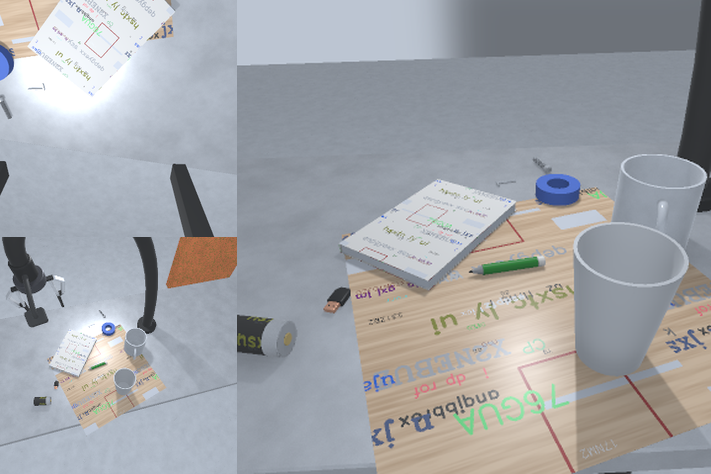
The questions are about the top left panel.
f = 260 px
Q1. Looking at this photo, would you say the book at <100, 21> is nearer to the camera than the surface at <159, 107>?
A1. Yes.

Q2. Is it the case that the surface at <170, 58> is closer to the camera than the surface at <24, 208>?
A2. Yes.

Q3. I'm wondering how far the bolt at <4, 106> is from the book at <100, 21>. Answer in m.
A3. 0.254 m.

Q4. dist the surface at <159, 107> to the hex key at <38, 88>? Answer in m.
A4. 0.225 m.

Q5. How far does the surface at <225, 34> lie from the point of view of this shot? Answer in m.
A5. 0.399 m.

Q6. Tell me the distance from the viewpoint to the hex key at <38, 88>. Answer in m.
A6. 0.481 m.

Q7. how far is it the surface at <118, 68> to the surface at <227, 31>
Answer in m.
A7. 0.178 m.

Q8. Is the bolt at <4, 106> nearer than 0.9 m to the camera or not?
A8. Yes.

